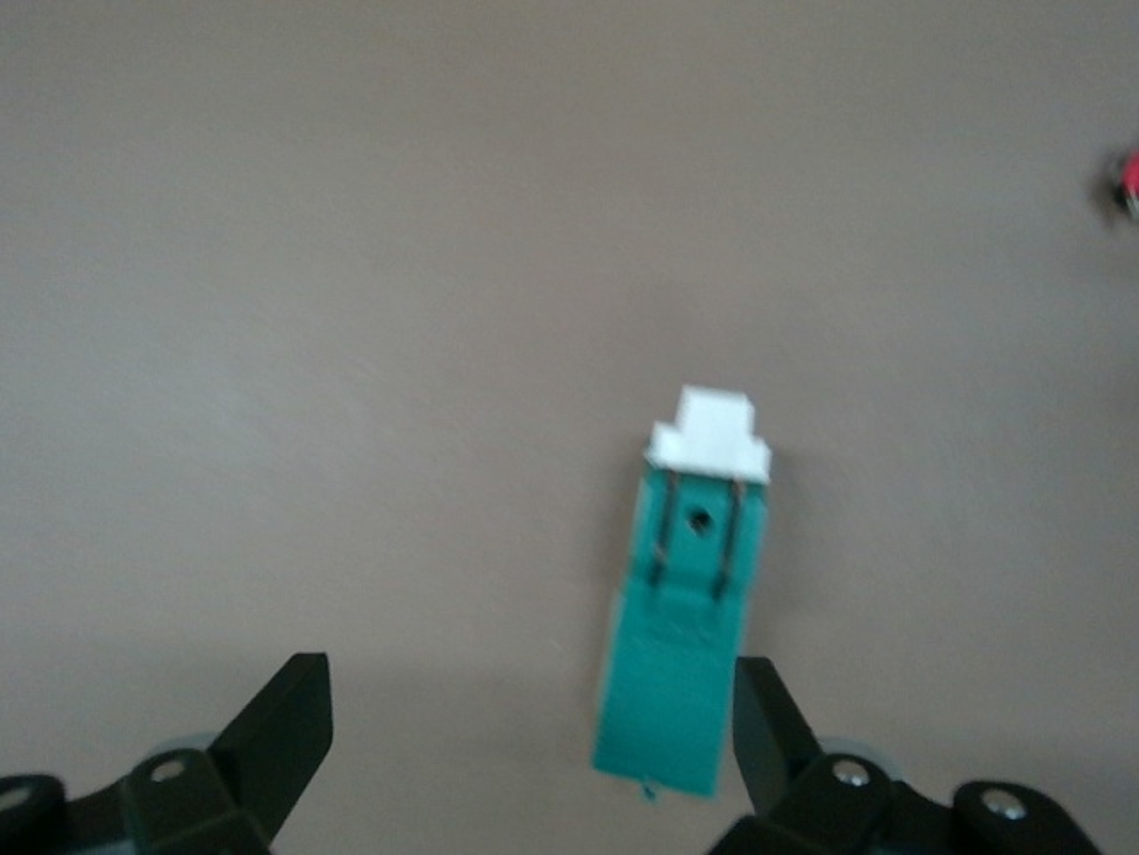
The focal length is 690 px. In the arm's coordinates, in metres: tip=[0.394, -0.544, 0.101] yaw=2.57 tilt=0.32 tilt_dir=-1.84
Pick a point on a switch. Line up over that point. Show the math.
Switch: at (691, 608)
Spot straight below the gripper: (578, 651)
Error right in the image ≈ 0.044 m
Error up in the image ≈ 0.017 m
Image right, in the arm's axes = (cos(yaw), sin(yaw)) = (cos(2.57), sin(2.57)) = (-0.841, 0.541)
Image up, in the arm's axes = (-sin(yaw), cos(yaw)) = (-0.541, -0.841)
Move = error right * image right + error up * image up = 0.044 * (-0.841, 0.541) + 0.017 * (-0.541, -0.841) = (-0.046, 0.010) m
Target = tip + move = (0.394, -0.544) + (-0.046, 0.010) = (0.348, -0.534) m
Length of the move = sqrt((-0.046)^2 + 0.010^2) = 0.047 m
Already lined up (within 0.02 m)? 0.047 >= 0.02, so no
